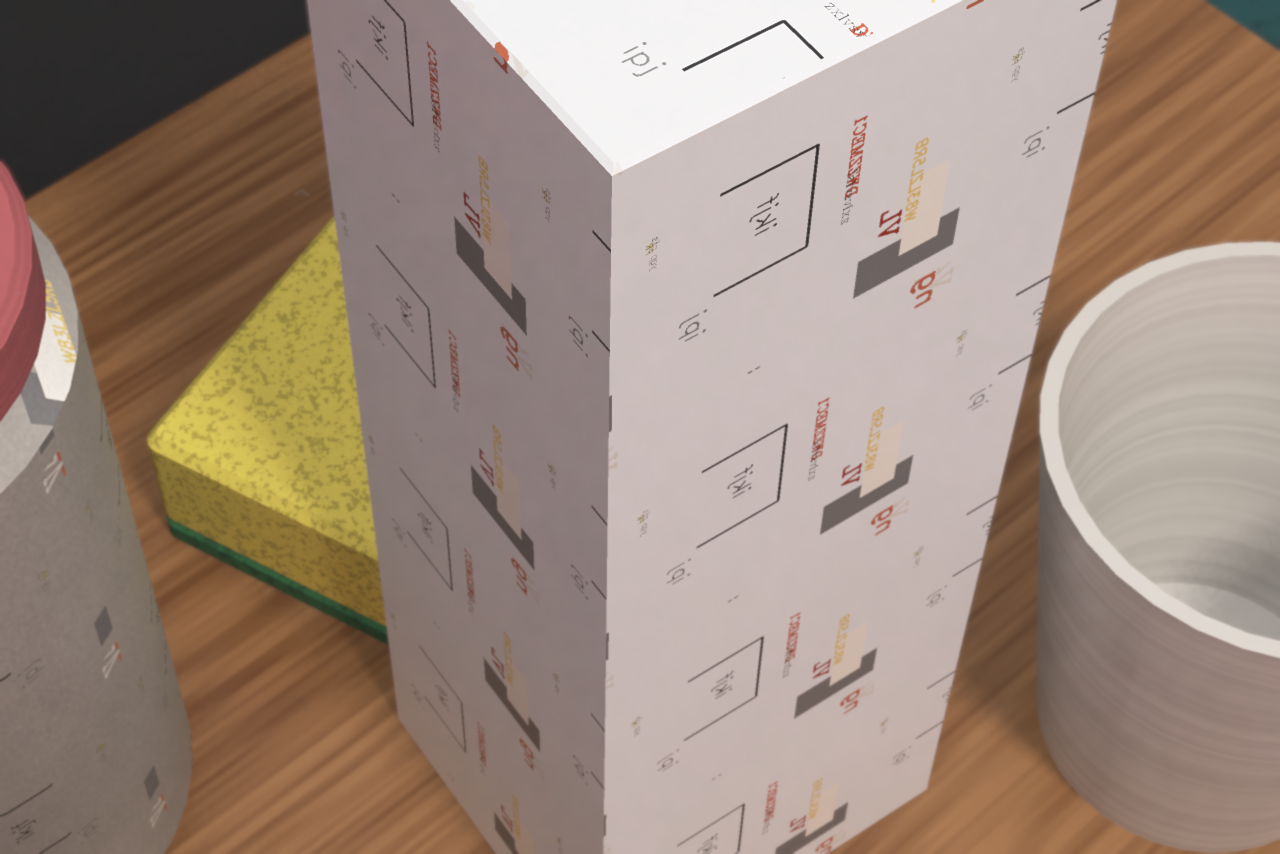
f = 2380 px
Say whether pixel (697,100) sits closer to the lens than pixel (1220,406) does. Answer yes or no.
Yes.
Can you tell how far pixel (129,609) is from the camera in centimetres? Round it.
38 cm, roughly.
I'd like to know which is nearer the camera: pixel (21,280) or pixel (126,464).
That would be pixel (21,280).
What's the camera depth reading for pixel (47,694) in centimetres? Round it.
Depth: 36 cm.
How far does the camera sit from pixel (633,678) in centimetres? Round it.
34 cm.
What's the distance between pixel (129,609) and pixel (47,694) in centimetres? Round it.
Close to 2 cm.
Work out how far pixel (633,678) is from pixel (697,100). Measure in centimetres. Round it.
About 11 cm, straight-line.
